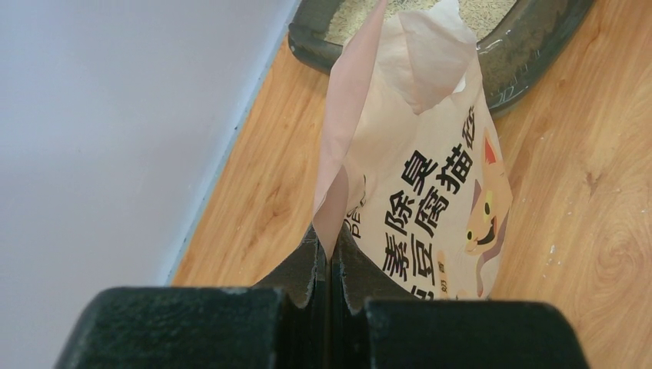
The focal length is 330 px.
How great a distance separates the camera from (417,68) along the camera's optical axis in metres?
0.178

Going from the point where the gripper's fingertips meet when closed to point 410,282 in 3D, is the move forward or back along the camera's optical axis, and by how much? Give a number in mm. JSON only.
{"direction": "forward", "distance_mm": 28}

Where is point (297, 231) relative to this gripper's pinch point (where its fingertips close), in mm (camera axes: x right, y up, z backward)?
(-48, -45, -325)

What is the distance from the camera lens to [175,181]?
57.0 centimetres

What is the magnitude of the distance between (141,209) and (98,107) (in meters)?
0.172

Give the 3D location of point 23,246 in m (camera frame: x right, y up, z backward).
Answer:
(-0.408, -0.077, -0.434)

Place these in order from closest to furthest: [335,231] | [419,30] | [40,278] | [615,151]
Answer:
[335,231] < [419,30] < [615,151] < [40,278]

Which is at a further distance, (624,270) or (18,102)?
(18,102)

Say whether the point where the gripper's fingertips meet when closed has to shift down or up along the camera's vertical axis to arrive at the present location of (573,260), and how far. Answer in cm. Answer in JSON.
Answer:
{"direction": "down", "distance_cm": 5.1}

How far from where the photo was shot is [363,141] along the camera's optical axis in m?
0.146

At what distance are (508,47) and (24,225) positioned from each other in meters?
0.594

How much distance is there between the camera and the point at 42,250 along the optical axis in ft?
1.483

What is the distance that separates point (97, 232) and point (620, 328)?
64.2 centimetres

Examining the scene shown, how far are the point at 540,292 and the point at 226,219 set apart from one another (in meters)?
0.447

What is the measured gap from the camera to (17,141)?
1.303ft

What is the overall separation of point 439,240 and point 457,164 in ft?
0.156

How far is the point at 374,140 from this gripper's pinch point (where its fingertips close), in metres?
0.045

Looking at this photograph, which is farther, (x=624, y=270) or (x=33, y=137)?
(x=33, y=137)

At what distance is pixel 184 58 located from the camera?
20.21 inches

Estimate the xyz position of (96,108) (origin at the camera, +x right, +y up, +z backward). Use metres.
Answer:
(-0.320, 0.109, -0.447)

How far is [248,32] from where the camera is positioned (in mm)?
584

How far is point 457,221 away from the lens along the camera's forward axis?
0.699ft

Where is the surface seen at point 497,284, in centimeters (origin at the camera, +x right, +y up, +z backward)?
(16.7, -9.8, -33.5)

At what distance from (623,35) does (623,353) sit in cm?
30.3

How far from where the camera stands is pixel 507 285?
1.081 ft

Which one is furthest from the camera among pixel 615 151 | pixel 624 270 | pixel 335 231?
pixel 615 151

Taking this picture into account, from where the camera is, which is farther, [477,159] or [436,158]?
[477,159]
